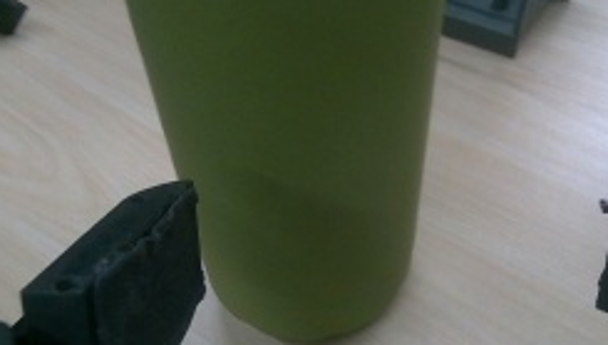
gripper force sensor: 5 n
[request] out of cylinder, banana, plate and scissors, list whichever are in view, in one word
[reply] cylinder
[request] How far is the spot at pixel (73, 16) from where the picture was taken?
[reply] Roughly 0.352 m.
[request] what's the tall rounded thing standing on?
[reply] a light wooden surface
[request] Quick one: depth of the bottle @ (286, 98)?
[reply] Roughly 0.110 m from the viewpoint.
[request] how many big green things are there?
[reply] just one
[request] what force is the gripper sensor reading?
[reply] 5 n
